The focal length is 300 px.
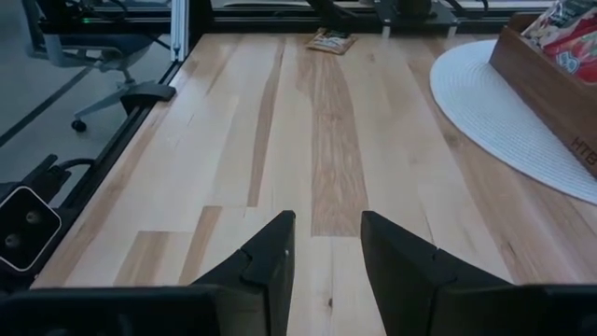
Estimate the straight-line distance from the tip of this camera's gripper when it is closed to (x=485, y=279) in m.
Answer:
0.056

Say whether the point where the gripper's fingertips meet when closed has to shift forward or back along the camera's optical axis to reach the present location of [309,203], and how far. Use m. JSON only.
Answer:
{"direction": "forward", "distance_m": 0.136}

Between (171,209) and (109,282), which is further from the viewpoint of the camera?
(171,209)

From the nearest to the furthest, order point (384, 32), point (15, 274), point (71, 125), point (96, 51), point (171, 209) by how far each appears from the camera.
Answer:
point (15, 274)
point (171, 209)
point (384, 32)
point (96, 51)
point (71, 125)

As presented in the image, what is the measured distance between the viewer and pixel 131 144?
0.303m

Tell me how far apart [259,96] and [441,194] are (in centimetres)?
22.8

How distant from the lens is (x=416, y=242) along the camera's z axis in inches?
3.09

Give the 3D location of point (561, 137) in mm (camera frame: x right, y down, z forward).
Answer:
(258, -32, 295)

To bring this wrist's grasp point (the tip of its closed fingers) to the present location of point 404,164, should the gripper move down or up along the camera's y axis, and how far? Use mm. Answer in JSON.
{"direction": "up", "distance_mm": 23}

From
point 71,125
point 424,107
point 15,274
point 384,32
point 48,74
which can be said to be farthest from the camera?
point 48,74

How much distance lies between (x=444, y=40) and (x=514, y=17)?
10.9 cm

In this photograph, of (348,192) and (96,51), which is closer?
(348,192)

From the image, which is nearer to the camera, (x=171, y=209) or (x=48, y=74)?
(x=171, y=209)

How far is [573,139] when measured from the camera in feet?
0.925

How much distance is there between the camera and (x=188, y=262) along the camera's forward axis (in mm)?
209

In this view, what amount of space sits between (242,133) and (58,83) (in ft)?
8.128

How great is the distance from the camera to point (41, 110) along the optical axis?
184.7 cm

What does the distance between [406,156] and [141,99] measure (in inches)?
12.08

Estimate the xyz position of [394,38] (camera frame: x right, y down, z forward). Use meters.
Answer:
(0.153, -0.213, 0.489)

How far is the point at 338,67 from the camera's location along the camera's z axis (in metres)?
0.417

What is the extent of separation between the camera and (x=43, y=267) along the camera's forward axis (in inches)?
8.11

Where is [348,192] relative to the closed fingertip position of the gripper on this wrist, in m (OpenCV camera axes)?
(0.030, 0.000, 0.144)

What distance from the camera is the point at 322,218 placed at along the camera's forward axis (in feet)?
0.769

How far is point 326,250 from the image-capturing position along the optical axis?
0.215 m

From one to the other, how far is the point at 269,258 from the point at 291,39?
1.577 ft

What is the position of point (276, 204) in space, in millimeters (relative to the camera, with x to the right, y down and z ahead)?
(-18, 28, 245)

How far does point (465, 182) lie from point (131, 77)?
1944 mm
